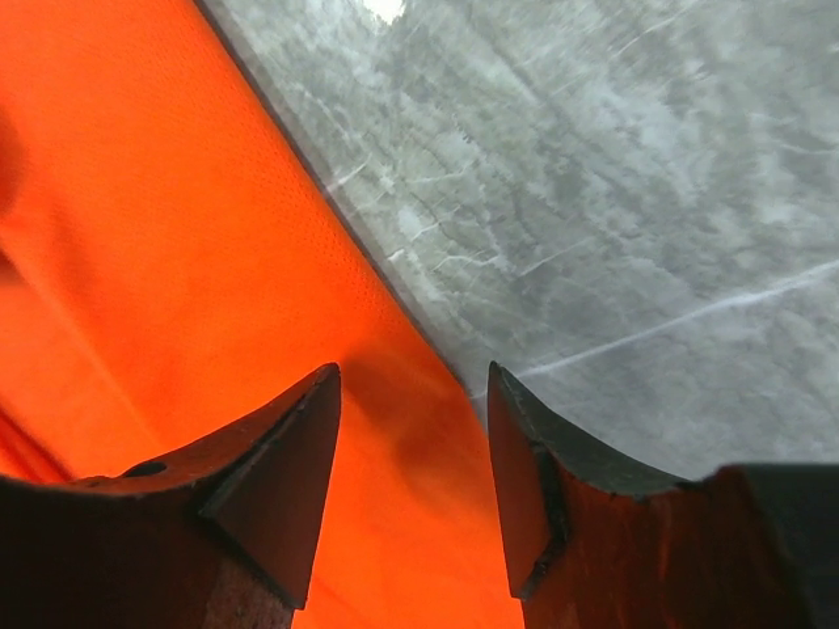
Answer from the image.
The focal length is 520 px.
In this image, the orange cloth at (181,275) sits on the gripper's left.
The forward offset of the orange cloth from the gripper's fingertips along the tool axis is 0.016 m.
